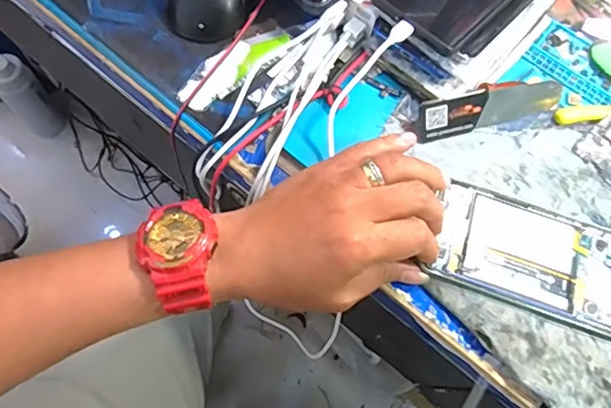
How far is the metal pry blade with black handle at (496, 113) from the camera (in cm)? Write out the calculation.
Opposite edges: (413, 127), (561, 87)
Physical size ≈ 11.7 cm
Size in the image = √((561 − 413)² + (127 − 87)²) = 153 px
Focal length ≈ 510 px
Distance = focal length × physical size ÷ size in the image = 510 × 11.7 ÷ 153 = 39.0 cm
